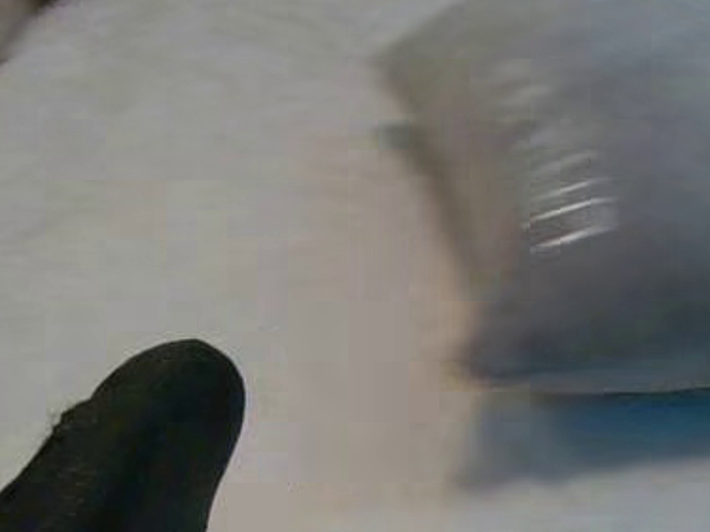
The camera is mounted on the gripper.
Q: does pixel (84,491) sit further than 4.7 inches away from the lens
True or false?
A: False
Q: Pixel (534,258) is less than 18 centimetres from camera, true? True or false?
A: False
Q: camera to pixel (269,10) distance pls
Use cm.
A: Looking through the camera, pixel (269,10) is about 100 centimetres away.
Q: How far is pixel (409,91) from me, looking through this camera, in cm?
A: Pixel (409,91) has a depth from the camera of 54 centimetres.
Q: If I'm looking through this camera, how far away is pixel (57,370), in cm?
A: From where the picture was taken, pixel (57,370) is about 43 centimetres away.
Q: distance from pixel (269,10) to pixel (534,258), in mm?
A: Going straight from pixel (269,10) to pixel (534,258) covers 791 millimetres.
